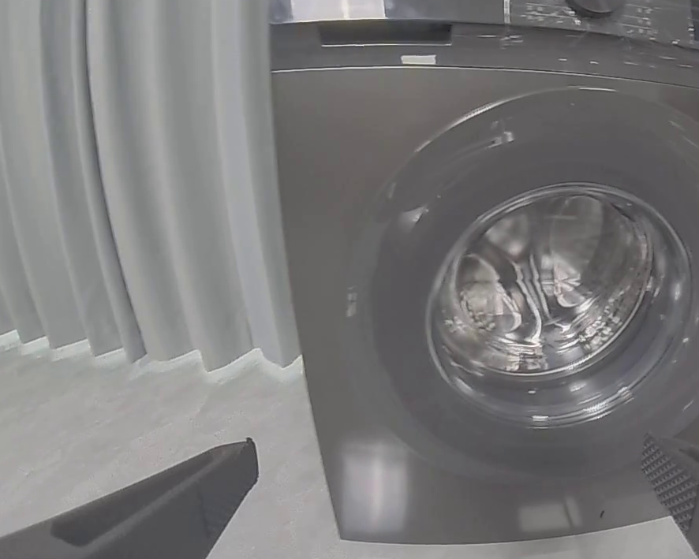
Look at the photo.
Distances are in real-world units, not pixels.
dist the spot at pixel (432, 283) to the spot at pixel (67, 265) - 111.0 cm
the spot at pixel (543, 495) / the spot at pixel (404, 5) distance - 65.4 cm
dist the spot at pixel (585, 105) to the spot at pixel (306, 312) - 35.0 cm
